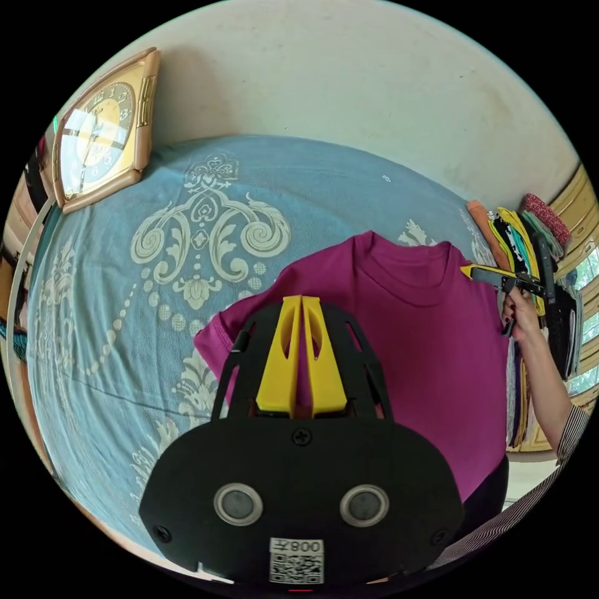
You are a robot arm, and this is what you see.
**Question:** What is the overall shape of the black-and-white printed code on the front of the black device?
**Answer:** Square

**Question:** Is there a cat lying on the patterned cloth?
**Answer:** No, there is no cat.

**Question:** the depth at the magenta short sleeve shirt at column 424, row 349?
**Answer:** 26.1 centimetres

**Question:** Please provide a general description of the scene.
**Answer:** A magenta short-sleeved shirt lies on a blue patterned cloth, with a black gripper with yellow jaws in the foreground. A clock stands at the upper left, and a pile of folded fabric items is on the right. A person's hand on the right holds another gripper-like device with a yellow tip.

